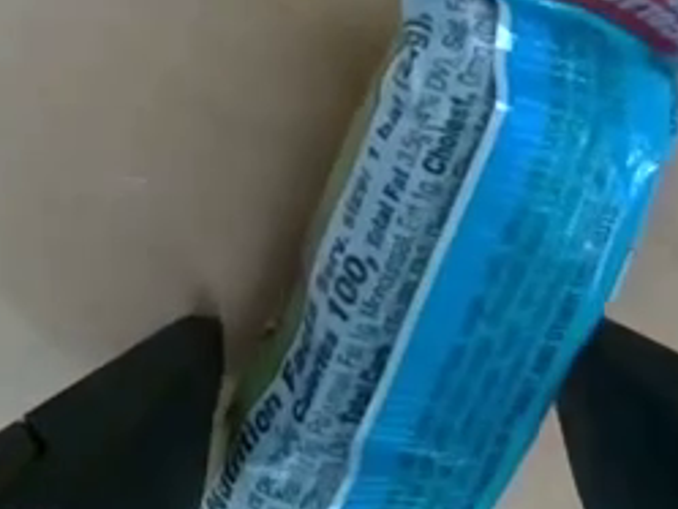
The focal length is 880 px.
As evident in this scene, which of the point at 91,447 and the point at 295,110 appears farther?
the point at 295,110

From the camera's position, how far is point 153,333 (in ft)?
0.335

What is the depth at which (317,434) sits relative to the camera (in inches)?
3.61

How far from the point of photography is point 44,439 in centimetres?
7.6

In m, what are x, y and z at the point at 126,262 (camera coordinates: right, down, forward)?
(-0.024, 0.001, 0.099)

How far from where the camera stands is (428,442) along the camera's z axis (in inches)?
3.62

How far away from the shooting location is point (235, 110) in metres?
0.094

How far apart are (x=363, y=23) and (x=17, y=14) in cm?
3.6

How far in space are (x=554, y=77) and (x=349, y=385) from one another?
3.6 centimetres

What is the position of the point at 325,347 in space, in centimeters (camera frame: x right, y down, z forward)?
(-0.2, 0.9, 9.0)

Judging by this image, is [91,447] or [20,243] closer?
[91,447]

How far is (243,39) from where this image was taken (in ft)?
0.298

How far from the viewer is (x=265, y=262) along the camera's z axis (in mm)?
103

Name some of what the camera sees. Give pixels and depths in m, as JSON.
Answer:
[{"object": "blue granola bar", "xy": [456, 341], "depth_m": 0.088}, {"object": "wrapper", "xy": [333, 507], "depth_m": 0.094}]

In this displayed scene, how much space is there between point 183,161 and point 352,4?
0.081 feet

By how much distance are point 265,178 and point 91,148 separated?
0.76 inches

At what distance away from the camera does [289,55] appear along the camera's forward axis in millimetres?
92
